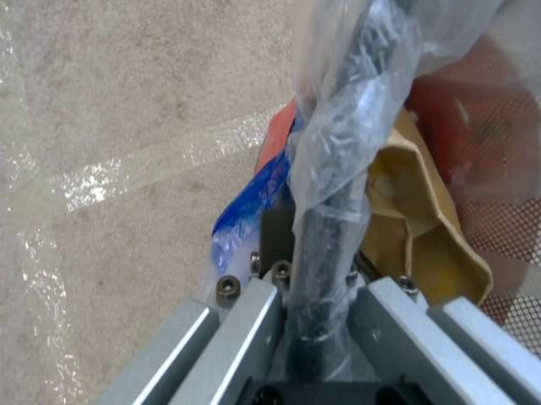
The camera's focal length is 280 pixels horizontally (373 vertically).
Estimate how far from the lens the spot at 199,263 is.
1. 25.2 cm
2. 41.2 cm
2.
Estimate how far from the lens the spot at 190,121 is.
1. 133.6 cm
2. 75.3 cm
3. 42.5 cm
4. 24.0 cm
3.
Estimate how far from the lens the spot at 33,199 is.
1. 12.2 cm
2. 17.6 cm
3. 36.6 cm
4. 25.3 cm
3.
